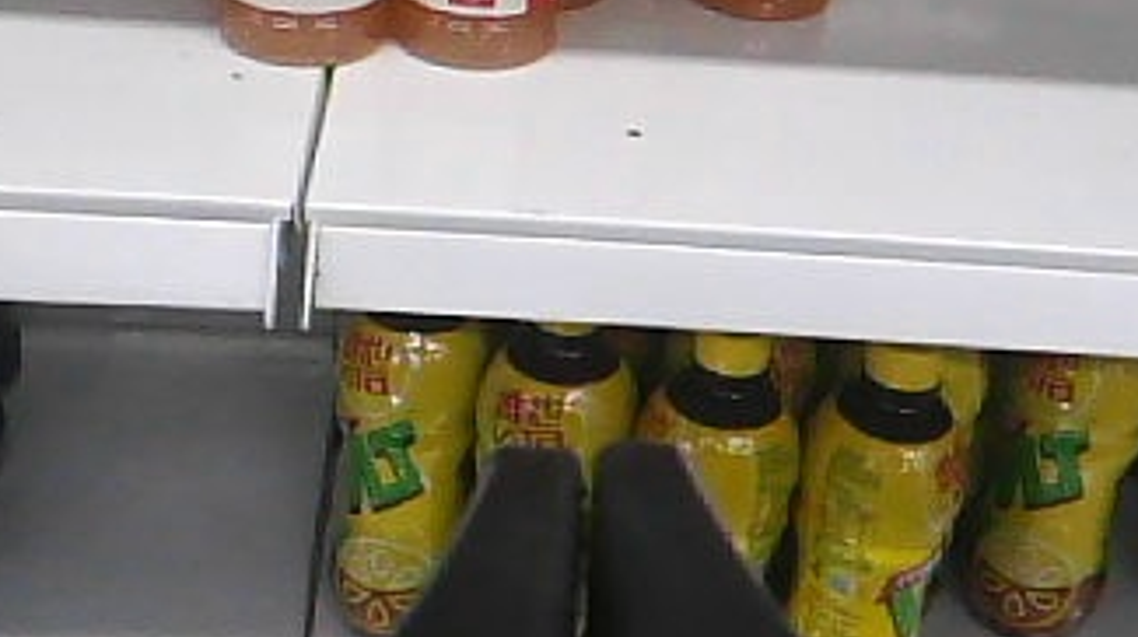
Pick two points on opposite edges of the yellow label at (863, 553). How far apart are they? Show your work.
Actual size ≈ 5.5 cm
Opposite edges: (800, 539), (933, 570)
Size in the image = √((933 - 800)² + (570 - 539)²) = 137 px
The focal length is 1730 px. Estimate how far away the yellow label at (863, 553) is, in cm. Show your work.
Depth = focal length · actual size / size in the image = 1730 · 5.5 / 137 = 69.5 cm
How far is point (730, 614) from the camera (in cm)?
9.3
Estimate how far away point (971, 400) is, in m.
0.713
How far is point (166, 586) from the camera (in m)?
0.819
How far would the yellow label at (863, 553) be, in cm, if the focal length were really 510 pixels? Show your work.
Depth = focal length · actual size / size in the image = 510 · 5.5 / 137 = 20.5 cm
